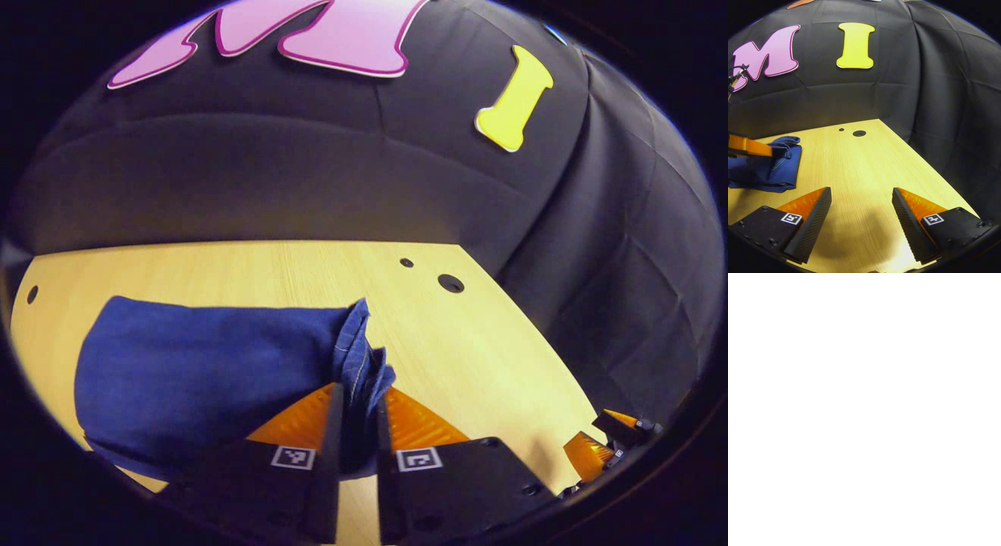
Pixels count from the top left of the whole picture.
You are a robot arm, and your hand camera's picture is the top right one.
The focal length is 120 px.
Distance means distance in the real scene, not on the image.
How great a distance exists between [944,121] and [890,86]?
1.053 ft

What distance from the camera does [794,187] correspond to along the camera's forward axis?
0.241 metres

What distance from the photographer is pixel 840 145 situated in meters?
0.431

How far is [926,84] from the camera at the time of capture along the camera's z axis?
48.8 centimetres

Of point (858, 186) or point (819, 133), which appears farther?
point (819, 133)

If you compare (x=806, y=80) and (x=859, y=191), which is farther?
(x=806, y=80)

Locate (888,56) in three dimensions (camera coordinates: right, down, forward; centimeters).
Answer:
(11.1, -40.0, 42.0)

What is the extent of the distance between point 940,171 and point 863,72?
70.7 cm

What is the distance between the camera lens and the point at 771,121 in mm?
472

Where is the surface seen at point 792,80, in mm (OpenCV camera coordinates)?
(-297, -264, 387)

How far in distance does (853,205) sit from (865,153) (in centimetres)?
19.8

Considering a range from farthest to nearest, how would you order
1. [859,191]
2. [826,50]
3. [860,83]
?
[860,83] > [826,50] > [859,191]

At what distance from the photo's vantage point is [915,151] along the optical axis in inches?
14.24

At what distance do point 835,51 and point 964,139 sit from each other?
0.711m

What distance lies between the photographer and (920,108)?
1.869ft

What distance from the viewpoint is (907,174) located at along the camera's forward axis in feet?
0.913

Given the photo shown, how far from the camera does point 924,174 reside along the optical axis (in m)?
0.270
